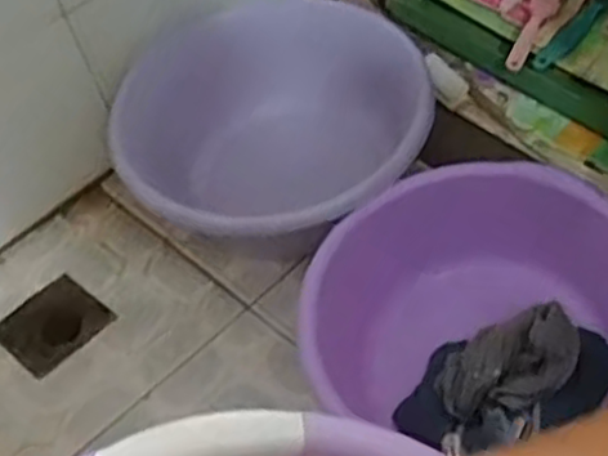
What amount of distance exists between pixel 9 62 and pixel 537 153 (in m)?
0.63

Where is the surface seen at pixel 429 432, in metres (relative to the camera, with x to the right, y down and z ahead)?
(0.135, 0.216, 0.939)

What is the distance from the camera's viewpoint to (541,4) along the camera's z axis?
1178mm

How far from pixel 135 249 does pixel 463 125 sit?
444 millimetres

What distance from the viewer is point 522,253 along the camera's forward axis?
37.43 inches

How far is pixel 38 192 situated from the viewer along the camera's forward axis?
1177mm

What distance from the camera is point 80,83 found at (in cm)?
113.1

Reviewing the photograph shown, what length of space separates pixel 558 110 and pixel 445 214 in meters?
0.31

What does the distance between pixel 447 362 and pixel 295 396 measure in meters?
0.21

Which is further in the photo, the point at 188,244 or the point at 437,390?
the point at 188,244

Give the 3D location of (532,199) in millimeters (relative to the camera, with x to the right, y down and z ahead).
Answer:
(241, -31, 915)

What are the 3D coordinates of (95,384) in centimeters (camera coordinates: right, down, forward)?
(-22.2, 17.5, 106.1)

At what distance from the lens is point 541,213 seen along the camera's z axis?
0.92 m

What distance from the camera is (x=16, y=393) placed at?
1069 millimetres

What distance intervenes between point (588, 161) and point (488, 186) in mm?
248

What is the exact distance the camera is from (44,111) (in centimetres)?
113.3

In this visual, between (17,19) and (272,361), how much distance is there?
47.3 centimetres

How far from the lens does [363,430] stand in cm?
50.8

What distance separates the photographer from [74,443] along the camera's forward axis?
102.5 centimetres

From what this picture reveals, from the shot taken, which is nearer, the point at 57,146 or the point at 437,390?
the point at 437,390
